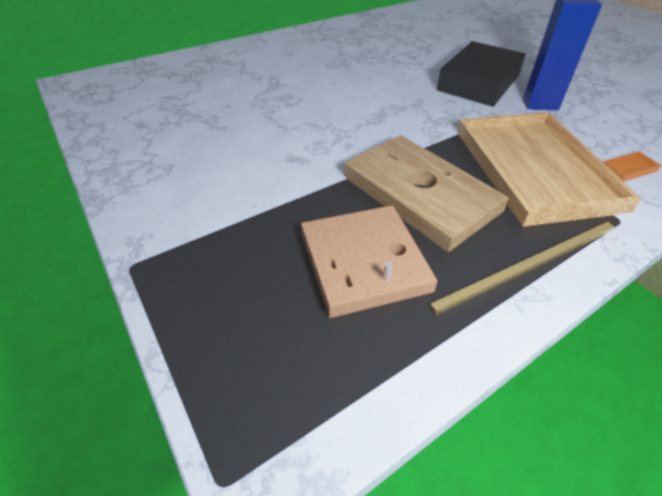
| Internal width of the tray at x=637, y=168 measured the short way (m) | 0.031 |
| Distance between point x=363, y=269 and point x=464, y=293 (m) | 0.105 |
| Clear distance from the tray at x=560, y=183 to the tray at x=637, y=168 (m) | 0.017 |
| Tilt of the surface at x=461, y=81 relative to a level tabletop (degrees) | 89 |
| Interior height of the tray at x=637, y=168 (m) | 0.008 |
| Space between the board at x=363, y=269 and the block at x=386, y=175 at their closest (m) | 0.008 |
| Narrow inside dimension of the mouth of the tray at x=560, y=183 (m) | 0.140 |
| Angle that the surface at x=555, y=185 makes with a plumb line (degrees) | 90 |
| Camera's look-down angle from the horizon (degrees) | 47 |
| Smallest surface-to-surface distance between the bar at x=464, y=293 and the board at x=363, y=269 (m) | 0.014 |
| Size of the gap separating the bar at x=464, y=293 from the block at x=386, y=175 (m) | 0.053 |
